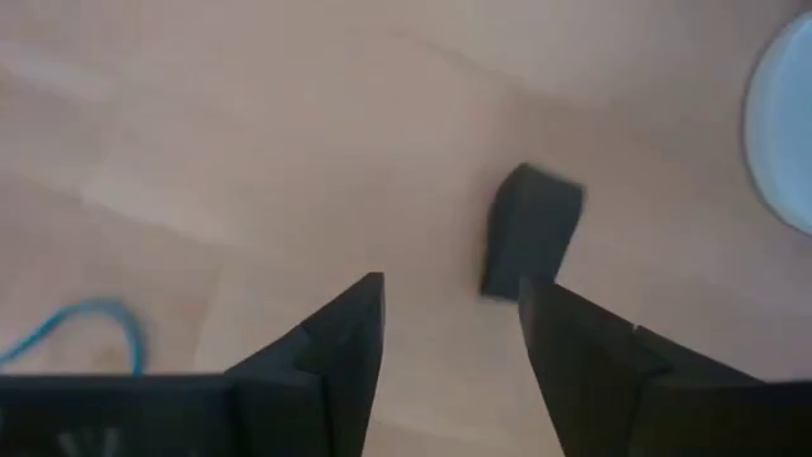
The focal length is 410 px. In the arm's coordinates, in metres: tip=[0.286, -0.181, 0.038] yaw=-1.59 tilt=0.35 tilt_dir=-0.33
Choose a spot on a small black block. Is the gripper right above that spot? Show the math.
Small black block: at (530, 235)
Where the gripper would land: (416, 271)
Gap right in the image ≈ 0.040 m
Gap up in the image ≈ 0.015 m
Image right, in the arm's axes = (cos(yaw), sin(yaw)) = (cos(-1.59), sin(-1.59)) = (-0.019, -1.000)
Image up, in the arm's axes = (-sin(yaw), cos(yaw)) = (1.000, -0.019)
Move = gap right × image right + gap up × image up = 0.040 × (-0.019, -1.000) + 0.015 × (1.000, -0.019) = (0.014, -0.040) m
Goal = tip + move = (0.286, -0.181) + (0.014, -0.040) = (0.300, -0.221) m
Length of the move = √(0.014² + (-0.040)²) = 0.042 m
Lined up (within 0.02 m)? 0.042 ≥ 0.02, so no
